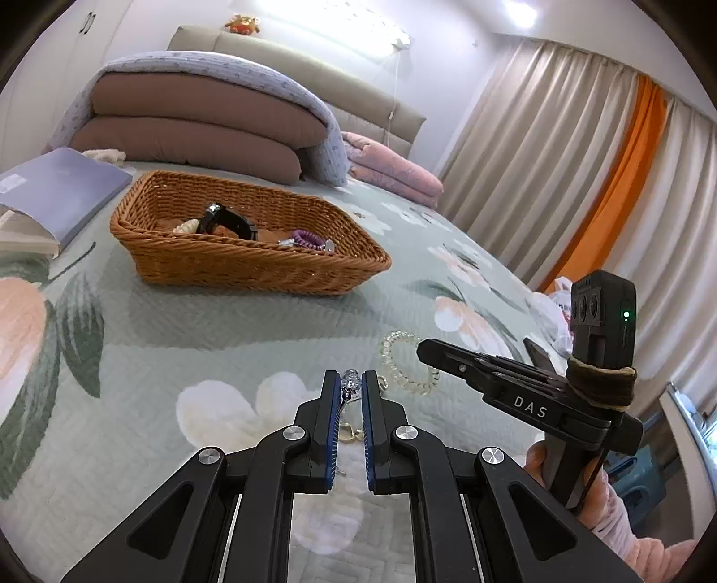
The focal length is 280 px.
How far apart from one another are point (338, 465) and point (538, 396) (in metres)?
0.127

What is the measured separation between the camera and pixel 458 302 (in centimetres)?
47.9

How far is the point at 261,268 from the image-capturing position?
0.765 ft

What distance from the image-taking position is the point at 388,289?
394 millimetres

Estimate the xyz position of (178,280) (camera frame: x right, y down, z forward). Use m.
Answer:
(-0.152, -0.023, 0.206)

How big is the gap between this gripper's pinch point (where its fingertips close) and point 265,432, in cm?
7.5

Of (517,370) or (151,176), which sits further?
(151,176)

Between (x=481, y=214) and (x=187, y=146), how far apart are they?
1.928 m

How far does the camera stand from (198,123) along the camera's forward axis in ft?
1.438

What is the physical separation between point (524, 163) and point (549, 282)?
2.840ft

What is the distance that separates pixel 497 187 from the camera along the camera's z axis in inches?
66.41

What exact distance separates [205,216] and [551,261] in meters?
1.848

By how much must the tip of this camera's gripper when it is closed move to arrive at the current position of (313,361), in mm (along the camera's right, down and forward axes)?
(-33, 10, 94)

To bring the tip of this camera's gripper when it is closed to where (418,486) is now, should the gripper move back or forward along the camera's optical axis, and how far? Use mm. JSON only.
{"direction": "back", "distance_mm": 73}

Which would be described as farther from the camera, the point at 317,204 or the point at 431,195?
the point at 431,195

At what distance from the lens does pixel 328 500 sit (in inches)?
5.36

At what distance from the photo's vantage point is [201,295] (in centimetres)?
22.1

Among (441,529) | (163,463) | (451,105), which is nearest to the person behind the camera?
(441,529)

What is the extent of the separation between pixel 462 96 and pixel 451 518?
273.5cm

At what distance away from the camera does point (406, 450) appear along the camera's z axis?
73mm

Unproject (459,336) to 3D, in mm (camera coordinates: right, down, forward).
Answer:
(152, 42, 375)

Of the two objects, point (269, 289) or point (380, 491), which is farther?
point (269, 289)

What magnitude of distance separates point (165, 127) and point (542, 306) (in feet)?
3.601

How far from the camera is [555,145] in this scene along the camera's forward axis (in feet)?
4.197

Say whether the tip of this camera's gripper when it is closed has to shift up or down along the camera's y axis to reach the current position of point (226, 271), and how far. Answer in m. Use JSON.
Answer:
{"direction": "up", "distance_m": 0.065}

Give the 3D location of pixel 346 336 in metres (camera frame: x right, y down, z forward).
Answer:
(-0.007, 0.029, 0.267)

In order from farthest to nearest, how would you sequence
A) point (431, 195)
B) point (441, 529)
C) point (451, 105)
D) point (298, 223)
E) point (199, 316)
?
1. point (451, 105)
2. point (431, 195)
3. point (298, 223)
4. point (199, 316)
5. point (441, 529)
